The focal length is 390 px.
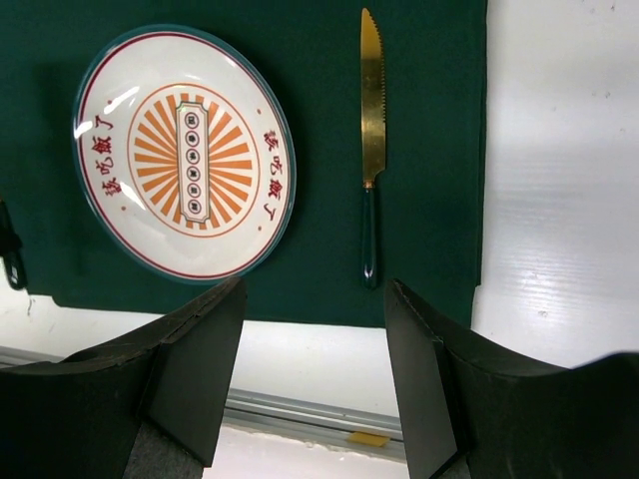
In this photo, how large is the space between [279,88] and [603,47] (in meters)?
0.20

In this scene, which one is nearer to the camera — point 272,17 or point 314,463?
point 272,17

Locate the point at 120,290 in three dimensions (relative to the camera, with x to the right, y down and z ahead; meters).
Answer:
(-0.209, 0.054, 0.390)

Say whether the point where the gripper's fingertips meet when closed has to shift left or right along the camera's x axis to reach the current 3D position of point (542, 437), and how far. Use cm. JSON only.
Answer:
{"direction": "right", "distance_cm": 3.1}

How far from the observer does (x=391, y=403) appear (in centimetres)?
35.0

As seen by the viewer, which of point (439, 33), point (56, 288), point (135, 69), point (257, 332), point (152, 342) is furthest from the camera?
point (56, 288)

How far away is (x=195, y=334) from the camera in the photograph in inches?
3.79

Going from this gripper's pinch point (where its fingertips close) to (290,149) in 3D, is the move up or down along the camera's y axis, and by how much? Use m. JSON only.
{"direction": "up", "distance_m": 0.081}

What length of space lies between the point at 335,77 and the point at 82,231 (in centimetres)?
28.7

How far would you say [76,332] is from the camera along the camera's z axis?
0.44m

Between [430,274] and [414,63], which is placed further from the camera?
[430,274]

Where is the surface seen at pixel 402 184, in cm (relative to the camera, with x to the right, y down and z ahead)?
(5.3, -3.7, 28.0)

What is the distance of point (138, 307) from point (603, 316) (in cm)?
40.4

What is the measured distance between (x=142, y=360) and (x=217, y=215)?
26.4 cm

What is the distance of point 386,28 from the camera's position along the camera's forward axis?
0.25m

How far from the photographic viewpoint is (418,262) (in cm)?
29.5

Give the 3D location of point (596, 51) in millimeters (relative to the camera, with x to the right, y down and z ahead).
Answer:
(158, -109, 228)

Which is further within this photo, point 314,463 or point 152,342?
point 314,463

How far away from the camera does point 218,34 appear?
0.28 meters

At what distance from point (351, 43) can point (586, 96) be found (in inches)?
5.93

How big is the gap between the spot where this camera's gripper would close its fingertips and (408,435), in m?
0.06

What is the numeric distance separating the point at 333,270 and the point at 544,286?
15.5 cm

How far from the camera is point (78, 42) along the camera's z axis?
12.51 inches

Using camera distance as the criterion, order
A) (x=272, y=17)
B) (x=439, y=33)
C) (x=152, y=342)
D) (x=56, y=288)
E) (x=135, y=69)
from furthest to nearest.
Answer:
(x=56, y=288)
(x=135, y=69)
(x=272, y=17)
(x=439, y=33)
(x=152, y=342)

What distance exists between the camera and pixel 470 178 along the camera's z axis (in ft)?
0.87

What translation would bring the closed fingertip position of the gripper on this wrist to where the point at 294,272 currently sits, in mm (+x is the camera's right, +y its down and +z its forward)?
(-23, 11, 179)

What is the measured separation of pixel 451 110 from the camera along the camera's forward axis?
0.26 m
